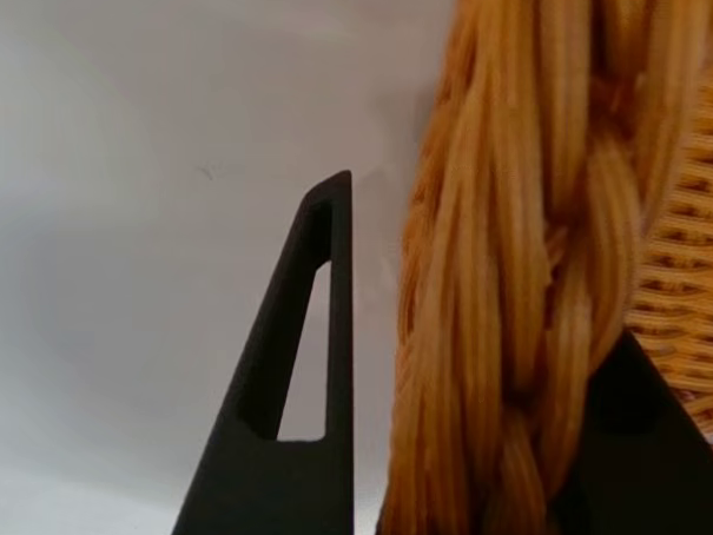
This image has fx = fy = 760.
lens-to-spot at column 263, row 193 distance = 5.8 inches
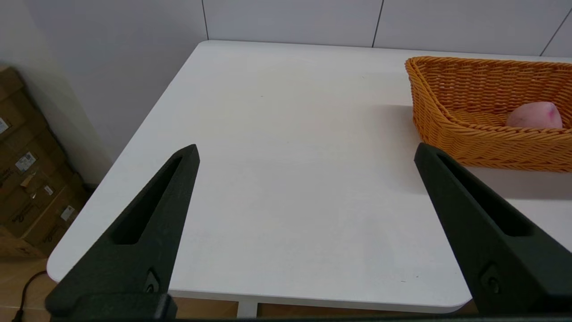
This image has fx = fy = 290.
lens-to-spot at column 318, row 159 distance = 15.9 inches
